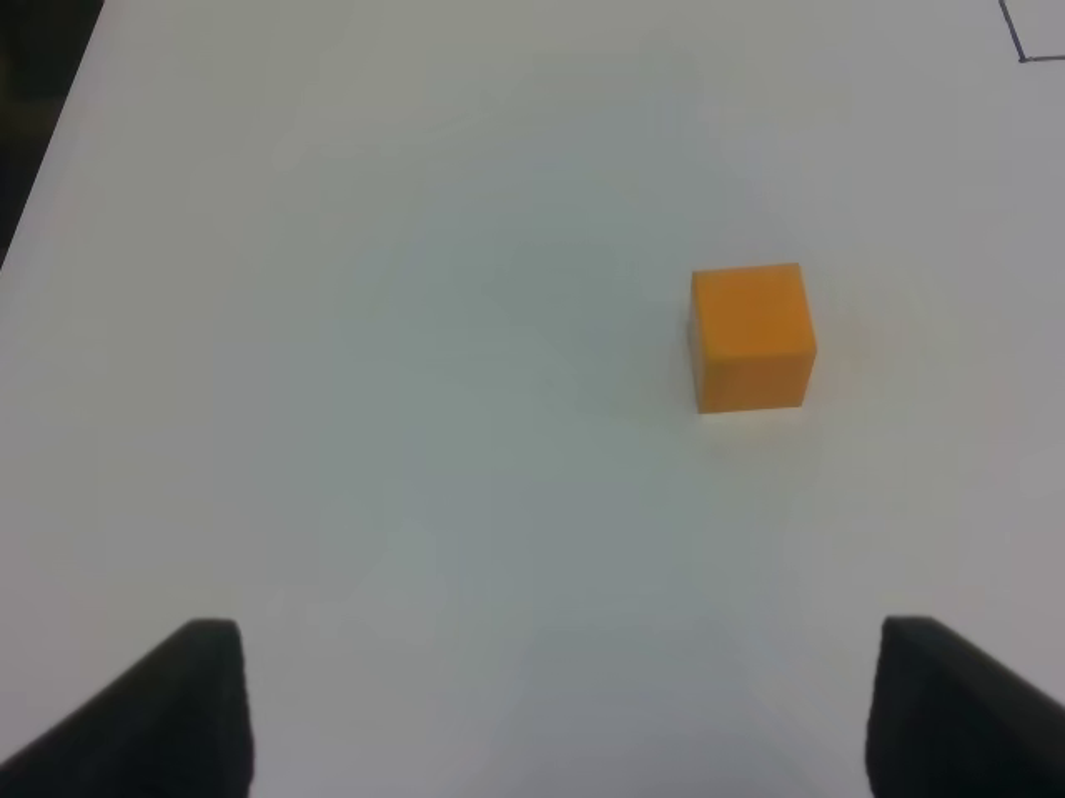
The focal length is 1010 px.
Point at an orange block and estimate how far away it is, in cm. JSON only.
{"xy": [752, 339], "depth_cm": 36.2}
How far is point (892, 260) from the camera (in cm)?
42.5
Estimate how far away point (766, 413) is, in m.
0.394
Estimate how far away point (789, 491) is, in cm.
37.7
